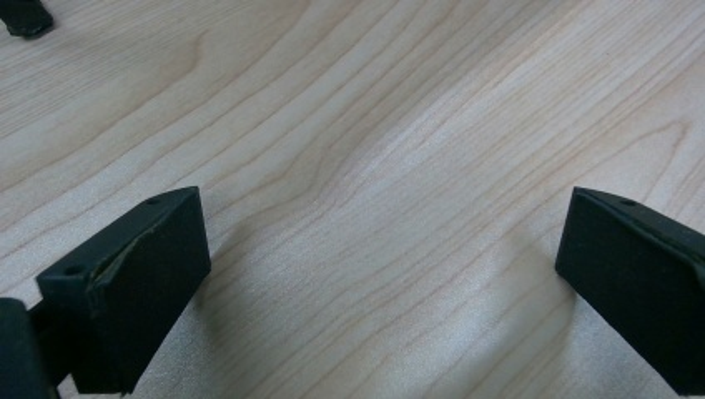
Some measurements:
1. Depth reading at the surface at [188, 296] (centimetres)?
8.2
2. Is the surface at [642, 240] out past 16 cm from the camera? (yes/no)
No
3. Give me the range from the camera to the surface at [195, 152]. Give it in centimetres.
12.2
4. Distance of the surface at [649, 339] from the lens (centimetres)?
6.9
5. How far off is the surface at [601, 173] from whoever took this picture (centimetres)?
12.1
